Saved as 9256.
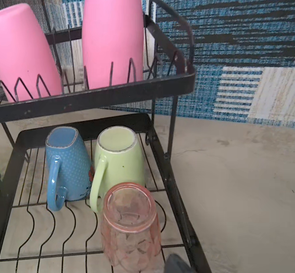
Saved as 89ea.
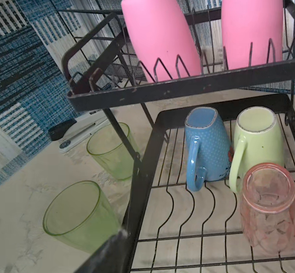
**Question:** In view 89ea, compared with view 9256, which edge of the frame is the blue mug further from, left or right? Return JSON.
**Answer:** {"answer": "left"}

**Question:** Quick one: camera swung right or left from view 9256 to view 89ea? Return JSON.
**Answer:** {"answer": "left"}

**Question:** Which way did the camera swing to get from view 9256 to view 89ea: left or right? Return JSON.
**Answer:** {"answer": "left"}

